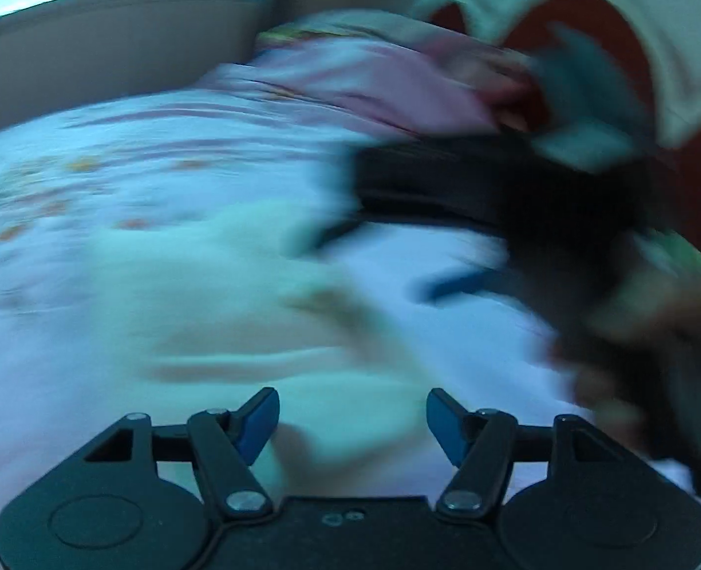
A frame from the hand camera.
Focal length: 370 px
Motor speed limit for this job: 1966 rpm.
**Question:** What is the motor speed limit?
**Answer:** 1966 rpm

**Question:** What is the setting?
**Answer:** On a bed

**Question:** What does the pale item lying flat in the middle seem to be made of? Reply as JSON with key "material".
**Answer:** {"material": "fabric"}

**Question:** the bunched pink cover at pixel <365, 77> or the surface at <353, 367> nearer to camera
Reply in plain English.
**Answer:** The nearer one is the surface at <353, 367>.

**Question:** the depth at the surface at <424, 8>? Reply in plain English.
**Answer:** The depth is 1.124 meters.

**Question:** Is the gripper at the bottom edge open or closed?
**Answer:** Open

